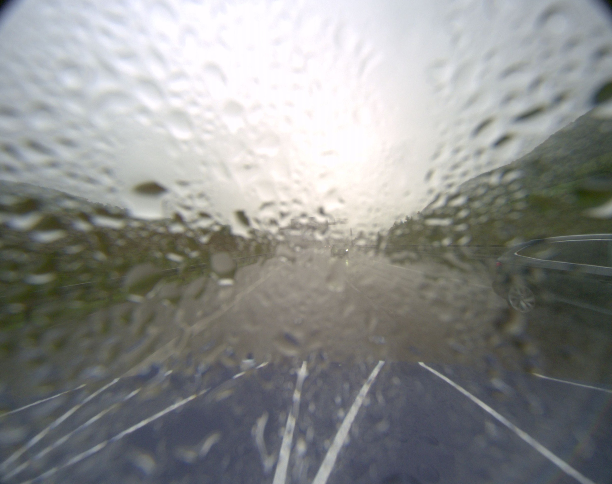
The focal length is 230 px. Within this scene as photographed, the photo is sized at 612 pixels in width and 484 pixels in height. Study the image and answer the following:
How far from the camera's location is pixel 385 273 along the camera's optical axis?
11731 mm

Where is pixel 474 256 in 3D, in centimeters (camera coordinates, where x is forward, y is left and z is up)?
(559, -416, -36)

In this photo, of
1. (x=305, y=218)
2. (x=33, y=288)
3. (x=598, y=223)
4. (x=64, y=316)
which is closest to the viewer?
(x=64, y=316)

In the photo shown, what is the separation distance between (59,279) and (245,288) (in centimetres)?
749

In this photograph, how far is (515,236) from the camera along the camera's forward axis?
121 ft

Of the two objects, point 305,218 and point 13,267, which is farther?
point 305,218

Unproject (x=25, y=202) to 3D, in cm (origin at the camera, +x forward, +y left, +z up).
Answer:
(1788, 2211, 310)

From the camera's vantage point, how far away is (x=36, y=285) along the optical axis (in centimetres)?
816

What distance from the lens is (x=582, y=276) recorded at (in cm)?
325

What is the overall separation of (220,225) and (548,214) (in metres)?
55.9

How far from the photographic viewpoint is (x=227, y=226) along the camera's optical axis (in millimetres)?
43620

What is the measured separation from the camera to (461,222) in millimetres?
63154

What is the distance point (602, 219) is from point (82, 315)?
4817 centimetres

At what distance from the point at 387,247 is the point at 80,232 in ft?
96.6

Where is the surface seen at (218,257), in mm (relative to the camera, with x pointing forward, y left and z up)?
(24975, 9748, -1680)

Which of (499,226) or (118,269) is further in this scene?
(499,226)

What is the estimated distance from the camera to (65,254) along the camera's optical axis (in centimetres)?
1087

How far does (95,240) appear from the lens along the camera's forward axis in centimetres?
1388

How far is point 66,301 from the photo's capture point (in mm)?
5413

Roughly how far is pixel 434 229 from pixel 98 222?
7844 centimetres

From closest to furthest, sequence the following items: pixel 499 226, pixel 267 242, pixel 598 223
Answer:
pixel 598 223 < pixel 499 226 < pixel 267 242

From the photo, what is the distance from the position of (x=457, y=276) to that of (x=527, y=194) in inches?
2418

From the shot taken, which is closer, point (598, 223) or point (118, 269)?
point (118, 269)
